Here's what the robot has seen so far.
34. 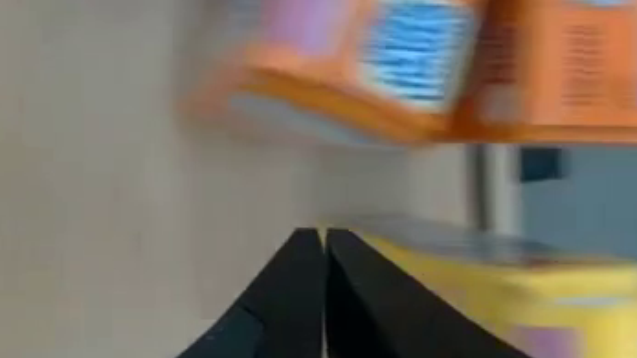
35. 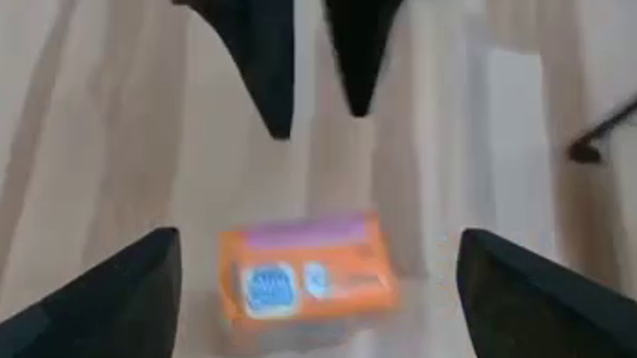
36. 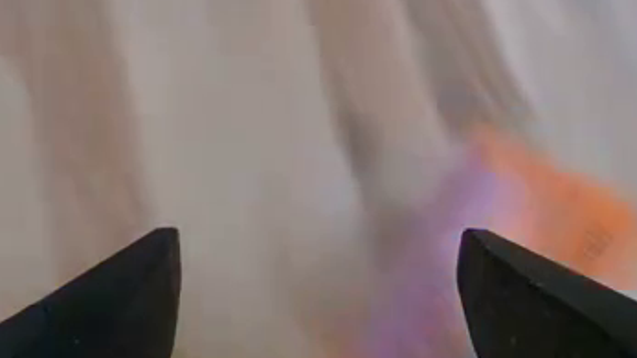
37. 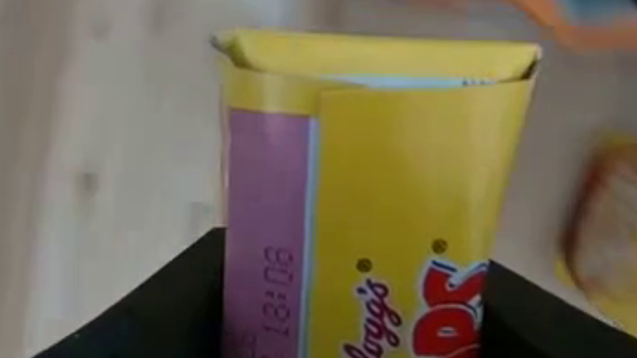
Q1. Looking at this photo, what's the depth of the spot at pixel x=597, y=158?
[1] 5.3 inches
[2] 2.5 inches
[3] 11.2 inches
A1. [3]

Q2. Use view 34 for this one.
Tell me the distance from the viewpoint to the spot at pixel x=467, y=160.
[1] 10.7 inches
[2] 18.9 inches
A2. [1]

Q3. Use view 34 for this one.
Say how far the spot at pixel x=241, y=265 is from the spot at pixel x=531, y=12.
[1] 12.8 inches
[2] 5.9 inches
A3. [2]

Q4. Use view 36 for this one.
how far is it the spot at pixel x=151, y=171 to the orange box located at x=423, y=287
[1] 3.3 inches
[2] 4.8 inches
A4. [2]

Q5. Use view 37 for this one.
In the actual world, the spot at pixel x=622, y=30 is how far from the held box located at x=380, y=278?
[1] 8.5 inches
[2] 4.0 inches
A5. [2]

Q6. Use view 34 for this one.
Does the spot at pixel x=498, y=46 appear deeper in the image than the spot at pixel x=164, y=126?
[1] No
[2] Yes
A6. [1]

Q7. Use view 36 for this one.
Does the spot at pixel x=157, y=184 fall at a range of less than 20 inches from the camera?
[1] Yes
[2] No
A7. [1]

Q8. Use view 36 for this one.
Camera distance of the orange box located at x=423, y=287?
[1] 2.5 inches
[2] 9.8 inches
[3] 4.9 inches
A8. [2]

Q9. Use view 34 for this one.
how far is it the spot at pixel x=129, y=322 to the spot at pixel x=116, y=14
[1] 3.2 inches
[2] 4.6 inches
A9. [2]

